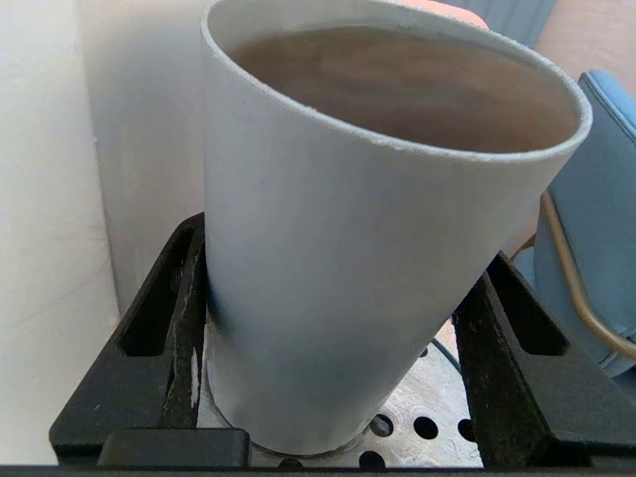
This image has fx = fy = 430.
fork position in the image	no fork in view
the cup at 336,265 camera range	6.6 cm
